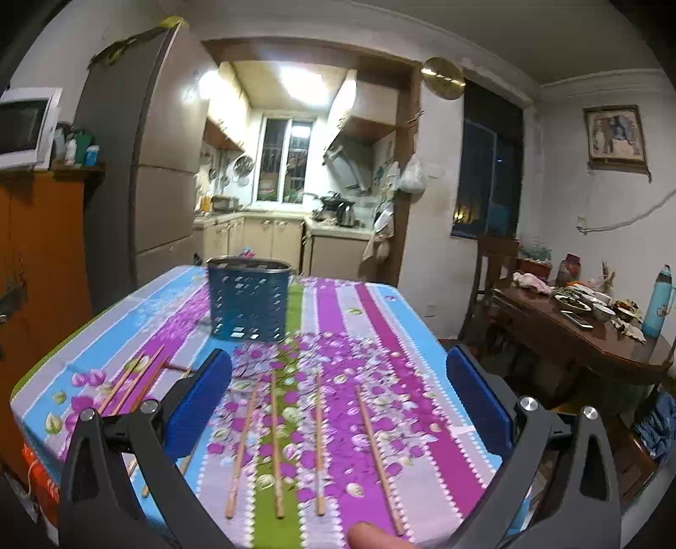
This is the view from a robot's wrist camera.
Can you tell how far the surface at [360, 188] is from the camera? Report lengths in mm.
Approximately 2404 mm
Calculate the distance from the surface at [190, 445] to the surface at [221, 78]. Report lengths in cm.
Approximately 261.3 cm
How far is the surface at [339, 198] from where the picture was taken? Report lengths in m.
Approximately 2.350 m
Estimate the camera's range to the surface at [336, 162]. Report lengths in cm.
Approximately 280.1 cm
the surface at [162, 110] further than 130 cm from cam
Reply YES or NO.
NO
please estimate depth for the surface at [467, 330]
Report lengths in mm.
Approximately 1868 mm
